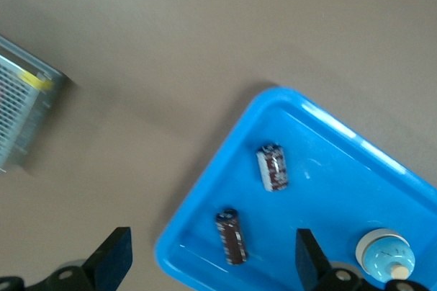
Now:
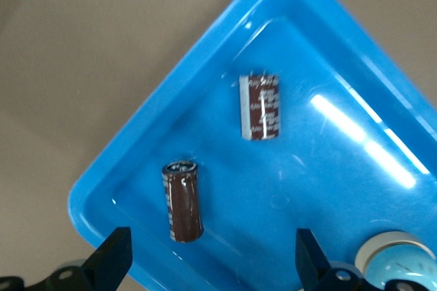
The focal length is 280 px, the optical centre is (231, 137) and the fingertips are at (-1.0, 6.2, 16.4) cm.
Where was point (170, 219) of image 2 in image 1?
[226, 251]
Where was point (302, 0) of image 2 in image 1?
[288, 104]
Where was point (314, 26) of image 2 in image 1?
[298, 113]
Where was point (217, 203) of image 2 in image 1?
[253, 233]
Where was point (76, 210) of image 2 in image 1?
[162, 257]
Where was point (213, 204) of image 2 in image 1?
[251, 235]
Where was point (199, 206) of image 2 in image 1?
[242, 239]
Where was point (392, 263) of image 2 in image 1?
[379, 252]
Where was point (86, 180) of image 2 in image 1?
[167, 236]
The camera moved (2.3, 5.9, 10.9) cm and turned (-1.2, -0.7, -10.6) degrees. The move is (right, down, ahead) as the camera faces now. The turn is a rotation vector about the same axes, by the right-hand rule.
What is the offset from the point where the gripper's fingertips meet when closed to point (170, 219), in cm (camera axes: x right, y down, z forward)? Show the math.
In image 1: (226, 251)
Lens distortion: small
Corrected for the turn = (226, 251) rotated by (1.2, 0.7, 10.6) degrees = (209, 242)
Shift in x = 209 − 170 = 39 px
Pixels from centre = 209 − 231 = -22 px
Depth = (focal length × move right − pixels from centre × move ahead) / shift = (280 × 2.3 − (-22) × 10.9) / 39 = (644 − (-239.8)) / 39 = 883.8 / 39 = 22.7 cm
Right of the camera = (x − centre x) × depth / focal length = (170 − 231) × 22.7 / 280 = -4.9 cm
Down from the camera = (y − centre y) × depth / focal length = (219 − 137) × 22.7 / 280 = 6.6 cm
From the fingertips = (right, down, depth) − fingertips = (-4.9, 6.6, 22.7) − (-1.0, 6.2, 16.4) = (-3.9, 0.4, 6.3) cm
Is that point where the fingertips would close? no
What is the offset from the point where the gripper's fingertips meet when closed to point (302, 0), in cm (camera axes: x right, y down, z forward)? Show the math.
In image 1: (288, 104)
Lens distortion: small
Corrected for the turn = (288, 104) rotated by (1.2, 0.7, 10.6) degrees = (297, 109)
Shift in y = 109 − 0 = 109 px
Pixels from centre = 109 − 137 = -28 px
Depth = (focal length × move down − pixels from centre × move ahead) / shift = (280 × 5.9 − (-28) × 10.9) / 109 = (1652 − (-305.2)) / 109 = 1957.2 / 109 = 18.0 cm
Right of the camera = (x − centre x) × depth / focal length = (302 − 231) × 18.0 / 280 = 4.6 cm
Down from the camera = (y − centre y) × depth / focal length = (0 − 137) × 18.0 / 280 = -8.8 cm
From the fingertips = (right, down, depth) − fingertips = (4.6, -8.8, 18.0) − (-1.0, 6.2, 16.4) = (5.6, -15.0, 1.6) cm
Is that point where the fingertips would close? no
